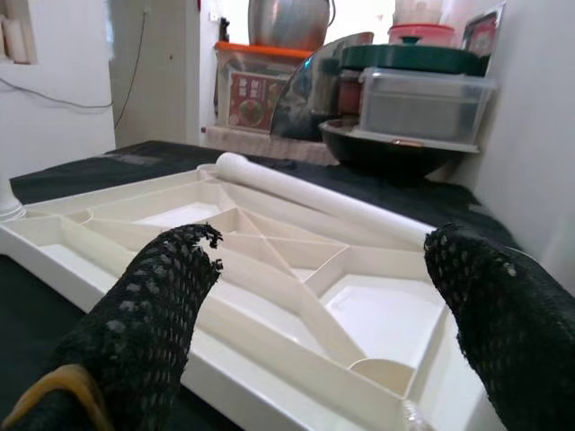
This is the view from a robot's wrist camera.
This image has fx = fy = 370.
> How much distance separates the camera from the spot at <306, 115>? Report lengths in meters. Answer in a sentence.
The camera is separated from the spot at <306, 115> by 1.098 meters.
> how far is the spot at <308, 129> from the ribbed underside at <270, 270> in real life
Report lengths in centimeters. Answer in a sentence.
The actual distance between the ribbed underside at <270, 270> and the spot at <308, 129> is close to 86.1 centimeters.
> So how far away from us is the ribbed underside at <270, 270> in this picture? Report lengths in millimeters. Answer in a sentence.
The ribbed underside at <270, 270> is at a depth of 309 millimeters.
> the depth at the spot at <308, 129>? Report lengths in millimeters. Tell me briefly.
The depth of the spot at <308, 129> is 1113 millimeters.
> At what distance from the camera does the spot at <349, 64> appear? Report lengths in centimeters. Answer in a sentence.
In this image, the depth of the spot at <349, 64> is roughly 79.6 centimeters.
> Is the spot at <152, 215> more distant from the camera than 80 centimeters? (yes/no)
no
